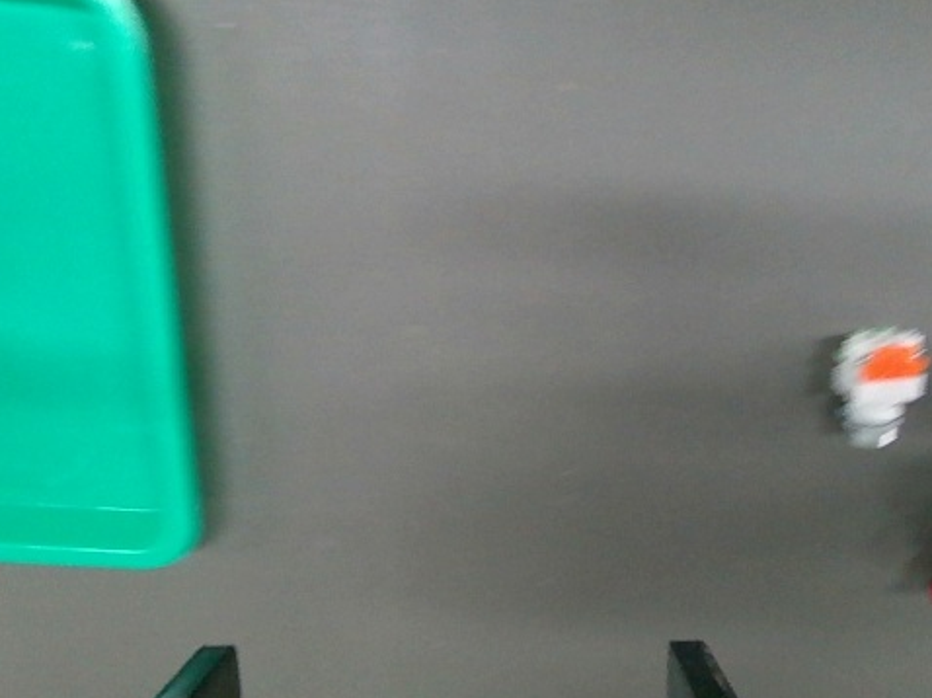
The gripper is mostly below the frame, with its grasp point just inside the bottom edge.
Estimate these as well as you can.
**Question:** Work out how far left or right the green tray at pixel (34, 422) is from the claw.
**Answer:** 27.3 centimeters left

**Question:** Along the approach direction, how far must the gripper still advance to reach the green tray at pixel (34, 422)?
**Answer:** 28.9 centimeters

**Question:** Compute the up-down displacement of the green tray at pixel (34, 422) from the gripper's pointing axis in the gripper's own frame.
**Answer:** 3.0 centimeters up

